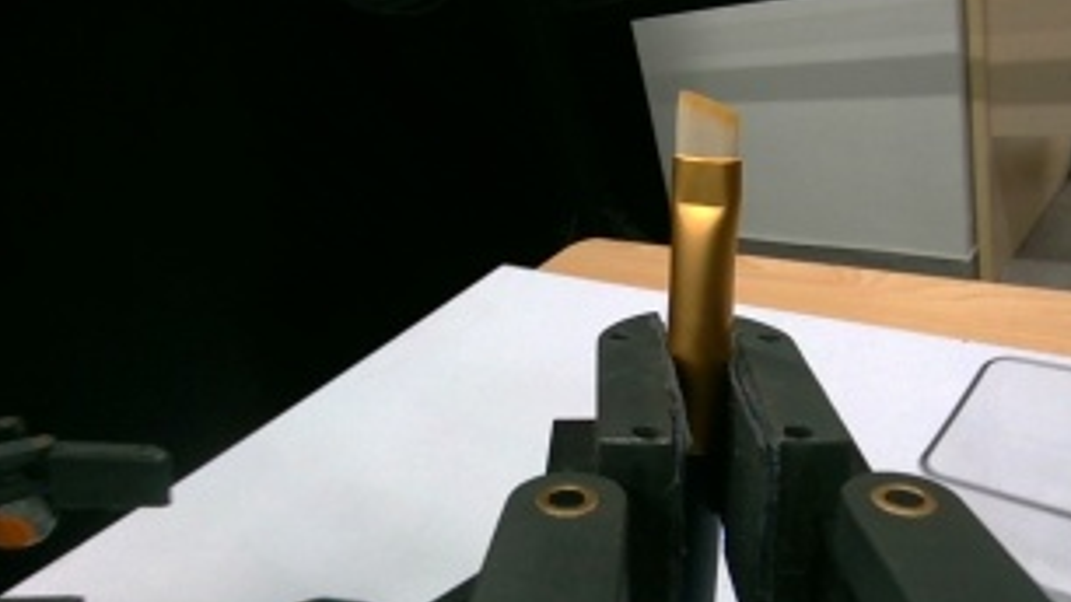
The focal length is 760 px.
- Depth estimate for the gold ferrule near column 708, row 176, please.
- Depth: 3.5 inches.
